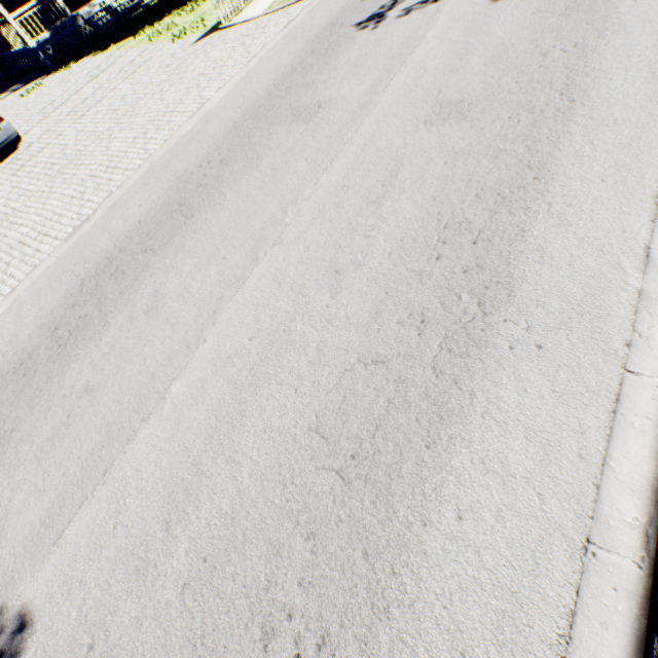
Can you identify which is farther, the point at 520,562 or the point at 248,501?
the point at 248,501

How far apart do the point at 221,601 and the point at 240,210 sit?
195 inches

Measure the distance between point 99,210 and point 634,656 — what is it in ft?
30.3

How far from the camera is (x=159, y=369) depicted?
13.4 ft

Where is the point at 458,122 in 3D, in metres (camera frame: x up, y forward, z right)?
(3.05, 4.86, 1.91)

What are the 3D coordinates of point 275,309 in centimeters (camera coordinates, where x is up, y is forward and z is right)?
(23, 404, -66)

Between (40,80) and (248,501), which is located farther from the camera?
(40,80)

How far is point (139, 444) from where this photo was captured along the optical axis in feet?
11.8

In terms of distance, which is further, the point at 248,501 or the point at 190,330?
the point at 190,330

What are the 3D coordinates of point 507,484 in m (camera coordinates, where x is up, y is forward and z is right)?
(-1.18, 2.49, 1.35)

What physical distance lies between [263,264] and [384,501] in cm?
322

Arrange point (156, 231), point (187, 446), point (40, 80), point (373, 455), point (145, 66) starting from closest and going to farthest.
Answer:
point (373, 455)
point (187, 446)
point (156, 231)
point (145, 66)
point (40, 80)

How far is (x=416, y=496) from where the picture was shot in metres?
2.62

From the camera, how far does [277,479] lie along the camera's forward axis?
3.00 metres

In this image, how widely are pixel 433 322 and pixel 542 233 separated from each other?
1546 millimetres

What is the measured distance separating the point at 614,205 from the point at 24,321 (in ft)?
27.6

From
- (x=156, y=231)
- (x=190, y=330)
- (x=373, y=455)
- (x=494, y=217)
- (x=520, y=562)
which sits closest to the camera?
(x=520, y=562)

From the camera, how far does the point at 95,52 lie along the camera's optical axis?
15.3 metres

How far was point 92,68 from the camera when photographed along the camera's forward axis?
548 inches

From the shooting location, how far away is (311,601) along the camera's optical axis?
8.10 ft

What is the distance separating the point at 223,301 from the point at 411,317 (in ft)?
8.05

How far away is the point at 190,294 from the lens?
4617 mm

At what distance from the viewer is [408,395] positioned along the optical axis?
9.98 ft
